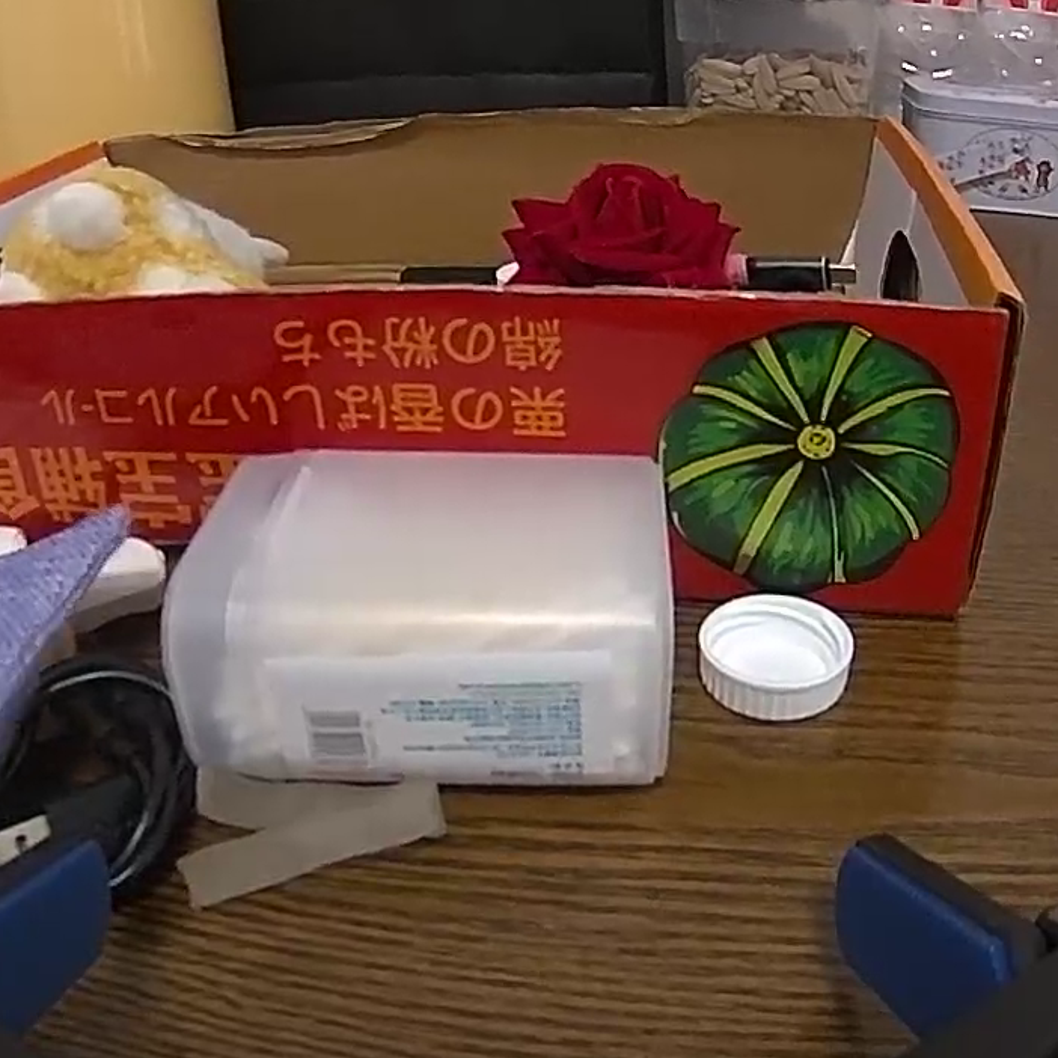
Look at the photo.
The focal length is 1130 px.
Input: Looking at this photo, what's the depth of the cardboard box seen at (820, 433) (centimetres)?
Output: 20.7 cm, roughly.
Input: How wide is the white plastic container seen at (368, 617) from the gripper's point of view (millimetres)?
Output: 83 mm wide.
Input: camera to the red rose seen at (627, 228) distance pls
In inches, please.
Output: I'd say 10.0 in.
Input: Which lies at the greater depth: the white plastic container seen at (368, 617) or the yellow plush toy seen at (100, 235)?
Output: The yellow plush toy.
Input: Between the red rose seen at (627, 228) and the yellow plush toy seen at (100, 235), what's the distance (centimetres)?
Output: The distance is about 14.1 cm.
